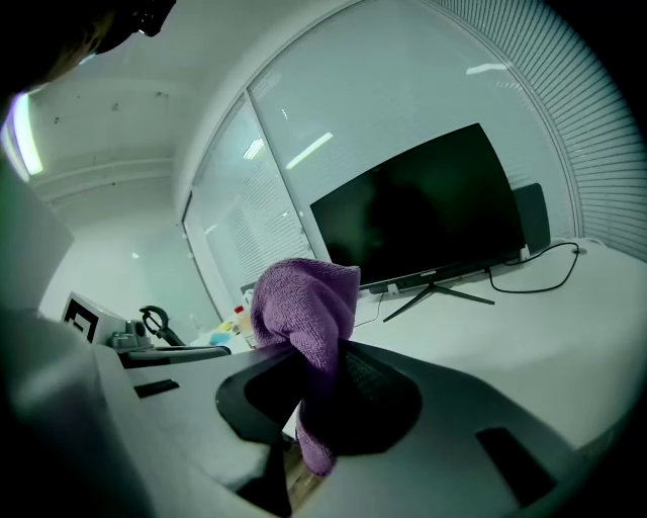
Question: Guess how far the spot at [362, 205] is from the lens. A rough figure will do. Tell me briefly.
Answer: 46 cm from the camera.

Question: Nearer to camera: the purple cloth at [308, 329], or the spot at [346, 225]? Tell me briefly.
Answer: Should be the purple cloth at [308, 329].

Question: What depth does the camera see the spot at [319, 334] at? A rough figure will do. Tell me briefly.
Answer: The spot at [319, 334] sits about 8 cm away.

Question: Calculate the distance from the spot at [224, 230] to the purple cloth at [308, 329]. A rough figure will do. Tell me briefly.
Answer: Around 147 cm, point to point.

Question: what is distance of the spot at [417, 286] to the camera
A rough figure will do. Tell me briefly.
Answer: The depth is 55 cm.

